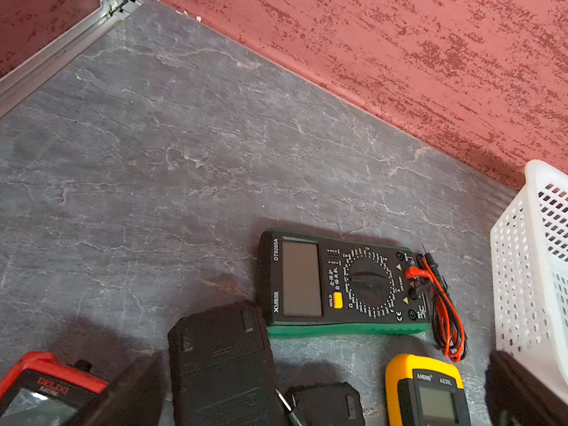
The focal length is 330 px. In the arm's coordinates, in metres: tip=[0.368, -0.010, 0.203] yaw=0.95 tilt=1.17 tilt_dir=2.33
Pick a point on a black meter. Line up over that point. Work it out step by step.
Black meter: at (334, 285)
Going straight down, the gripper lands at: (225, 416)
Gap right in the picture ≈ 0.083 m
Gap up in the picture ≈ 0.096 m
Picture right, in the arm's axes = (cos(yaw), sin(yaw)) = (cos(0.95), sin(0.95)) = (0.582, 0.813)
Picture up, in the arm's axes = (-sin(yaw), cos(yaw)) = (-0.813, 0.582)
Move = gap right · picture right + gap up · picture up = 0.083 · (0.582, 0.813) + 0.096 · (-0.813, 0.582) = (-0.030, 0.123) m
Goal = tip + move = (0.368, -0.010) + (-0.030, 0.123) = (0.338, 0.113) m
Length of the move = √((-0.030)² + 0.123²) = 0.127 m
Lined up already (within 0.02 m)? 0.127 ≥ 0.02, so no
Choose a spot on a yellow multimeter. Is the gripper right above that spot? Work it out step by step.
Yellow multimeter: at (429, 414)
Going straight down, the gripper lands at: (225, 416)
Gap right in the picture ≈ 0.161 m
Gap up in the picture ≈ 0.007 m
Picture right, in the arm's axes = (cos(yaw), sin(yaw)) = (cos(0.95), sin(0.95)) = (0.582, 0.813)
Picture up, in the arm's axes = (-sin(yaw), cos(yaw)) = (-0.813, 0.582)
Move = gap right · picture right + gap up · picture up = 0.161 · (0.582, 0.813) + 0.007 · (-0.813, 0.582) = (0.088, 0.135) m
Goal = tip + move = (0.368, -0.010) + (0.088, 0.135) = (0.456, 0.125) m
Length of the move = √(0.088² + 0.135²) = 0.161 m
Lined up (within 0.02 m)? 0.161 ≥ 0.02, so no
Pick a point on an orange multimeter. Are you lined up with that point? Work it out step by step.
Orange multimeter: at (45, 390)
Going straight down, the gripper lands at: (225, 416)
Gap right in the picture ≈ -0.096 m
Gap up in the picture ≈ 0.007 m
Picture right, in the arm's axes = (cos(yaw), sin(yaw)) = (cos(0.95), sin(0.95)) = (0.582, 0.813)
Picture up, in the arm's axes = (-sin(yaw), cos(yaw)) = (-0.813, 0.582)
Move = gap right · picture right + gap up · picture up = -0.096 · (0.582, 0.813) + 0.007 · (-0.813, 0.582) = (-0.062, -0.074) m
Goal = tip + move = (0.368, -0.010) + (-0.062, -0.074) = (0.306, -0.084) m
Length of the move = √((-0.062)² + (-0.074)²) = 0.097 m
Lined up (within 0.02 m)? 0.097 ≥ 0.02, so no
